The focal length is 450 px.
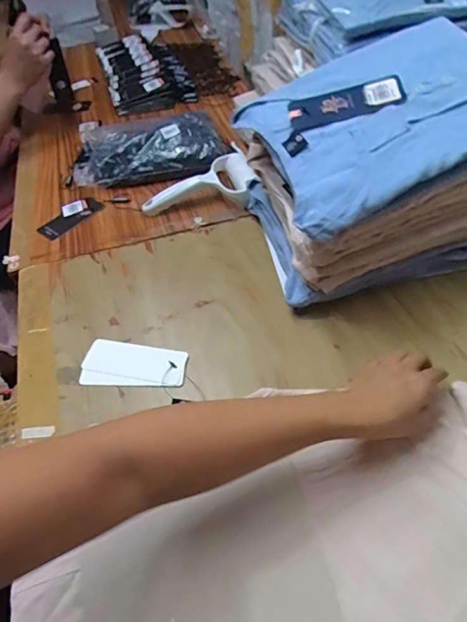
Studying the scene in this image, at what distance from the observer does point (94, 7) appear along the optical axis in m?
1.561

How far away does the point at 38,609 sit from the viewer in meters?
0.371

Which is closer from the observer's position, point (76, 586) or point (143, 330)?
point (76, 586)

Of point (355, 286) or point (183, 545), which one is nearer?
point (183, 545)

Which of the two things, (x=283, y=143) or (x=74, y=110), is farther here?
(x=74, y=110)

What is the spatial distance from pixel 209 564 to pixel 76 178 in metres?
0.624

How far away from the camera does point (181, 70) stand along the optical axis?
3.567ft

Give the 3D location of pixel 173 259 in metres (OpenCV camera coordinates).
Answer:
(-0.085, -0.073, 0.637)

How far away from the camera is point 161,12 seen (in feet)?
4.481

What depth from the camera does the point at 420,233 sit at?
1.673 ft

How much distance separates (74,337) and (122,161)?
37.9cm

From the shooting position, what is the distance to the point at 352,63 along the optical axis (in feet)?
1.711

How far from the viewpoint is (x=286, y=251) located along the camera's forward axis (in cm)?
57.8

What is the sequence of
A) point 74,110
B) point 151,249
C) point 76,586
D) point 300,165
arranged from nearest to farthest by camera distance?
1. point 76,586
2. point 300,165
3. point 151,249
4. point 74,110

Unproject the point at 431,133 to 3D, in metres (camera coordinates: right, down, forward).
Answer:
(0.195, -0.175, 0.446)

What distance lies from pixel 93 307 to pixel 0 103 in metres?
0.610

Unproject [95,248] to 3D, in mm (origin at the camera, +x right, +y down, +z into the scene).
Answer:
(-208, -95, 684)

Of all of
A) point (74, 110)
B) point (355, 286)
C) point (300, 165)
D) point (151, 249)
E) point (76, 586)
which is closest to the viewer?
point (76, 586)

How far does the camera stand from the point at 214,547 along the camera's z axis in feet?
1.290

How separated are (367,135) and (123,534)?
0.448 m

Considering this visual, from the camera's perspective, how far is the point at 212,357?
53.4 centimetres

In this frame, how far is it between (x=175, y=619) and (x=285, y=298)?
0.350 metres

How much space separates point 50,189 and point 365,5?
583mm
